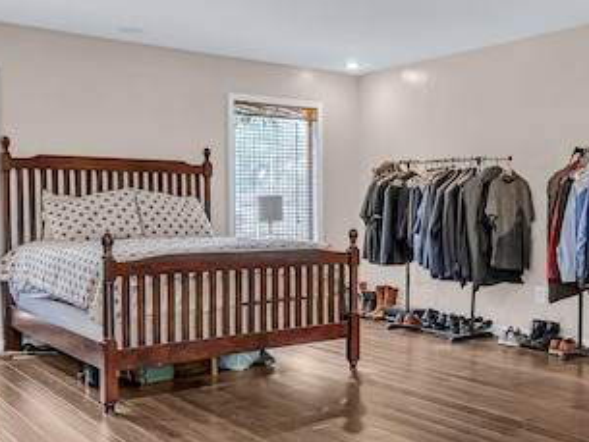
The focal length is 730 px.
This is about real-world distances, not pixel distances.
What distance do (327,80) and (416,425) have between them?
4.64m

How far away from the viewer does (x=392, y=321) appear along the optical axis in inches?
261

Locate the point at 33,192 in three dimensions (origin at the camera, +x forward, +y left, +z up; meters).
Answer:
(6.08, 1.97, 0.22)

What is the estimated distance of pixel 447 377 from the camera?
15.1 feet

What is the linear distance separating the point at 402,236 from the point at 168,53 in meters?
2.59

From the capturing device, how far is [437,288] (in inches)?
263

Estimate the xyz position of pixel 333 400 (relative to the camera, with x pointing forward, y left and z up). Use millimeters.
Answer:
(4164, -225, -1024)

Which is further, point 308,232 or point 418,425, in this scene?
point 308,232

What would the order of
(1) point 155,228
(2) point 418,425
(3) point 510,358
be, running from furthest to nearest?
(1) point 155,228, (3) point 510,358, (2) point 418,425

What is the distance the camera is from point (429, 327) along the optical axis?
246 inches

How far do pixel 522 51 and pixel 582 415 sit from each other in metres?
3.27

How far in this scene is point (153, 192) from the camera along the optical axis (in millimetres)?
6433

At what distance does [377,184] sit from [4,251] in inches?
119

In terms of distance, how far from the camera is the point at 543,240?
5.65 metres

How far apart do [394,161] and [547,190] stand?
2054 mm

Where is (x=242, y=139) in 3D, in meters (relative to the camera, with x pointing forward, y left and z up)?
(7.09, 0.46, 0.76)

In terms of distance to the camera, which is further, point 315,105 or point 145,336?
point 315,105

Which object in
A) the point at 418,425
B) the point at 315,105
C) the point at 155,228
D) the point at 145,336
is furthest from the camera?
the point at 315,105

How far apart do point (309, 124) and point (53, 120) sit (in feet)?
7.96

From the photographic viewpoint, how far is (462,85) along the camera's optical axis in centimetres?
640

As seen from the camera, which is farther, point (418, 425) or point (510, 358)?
point (510, 358)

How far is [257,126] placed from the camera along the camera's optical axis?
23.6 feet

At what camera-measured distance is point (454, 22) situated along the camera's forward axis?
5.35 meters
